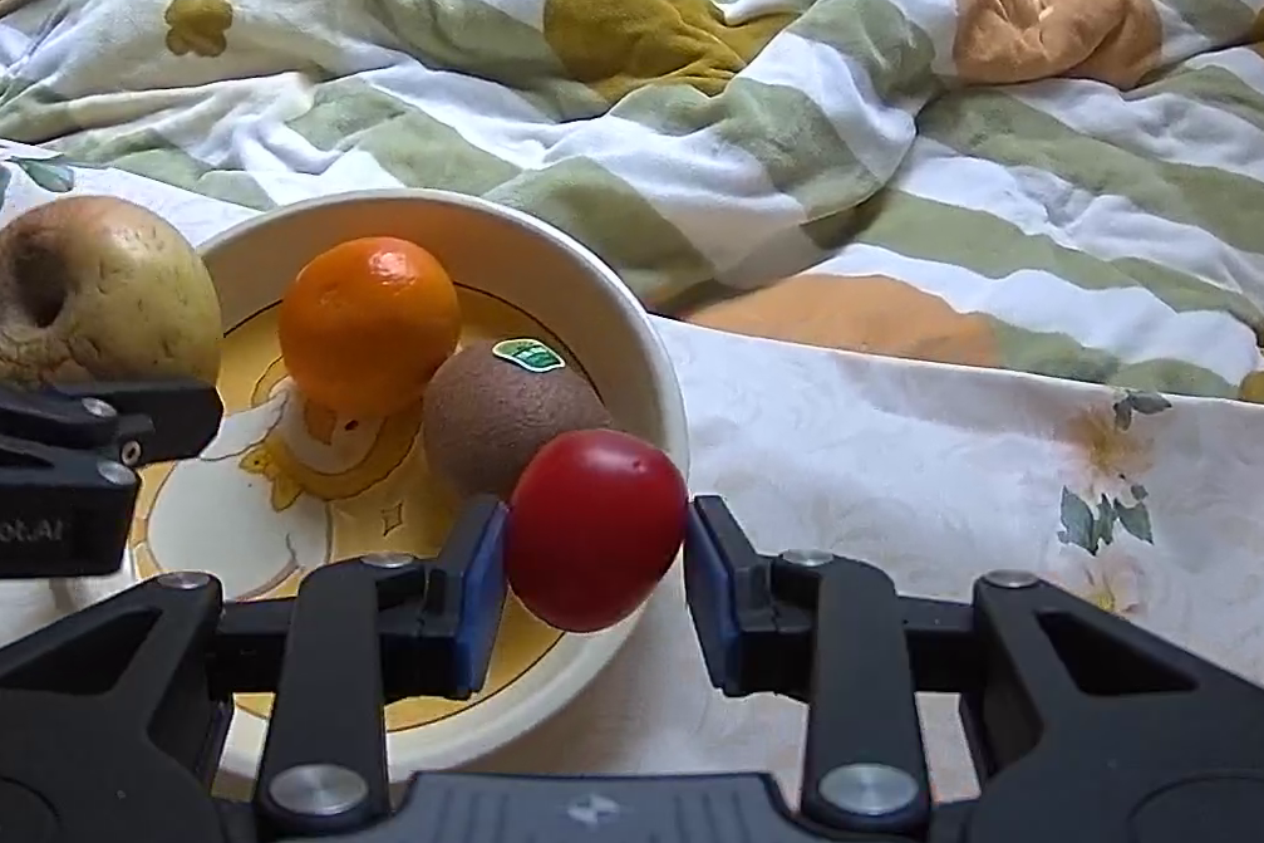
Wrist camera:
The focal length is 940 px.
camera frame: the location of the red tomato at 601,508 relative to the apple at 85,287, as left/right, up/down, forward/back distances? I need it in mm. No need to be exact.
Answer:
114mm to the right, then 32mm down, then 59mm back
Is the width of the red tomato at 601,508 larger than 53mm? Write 1 for yes and 0 for no.
Answer:
0
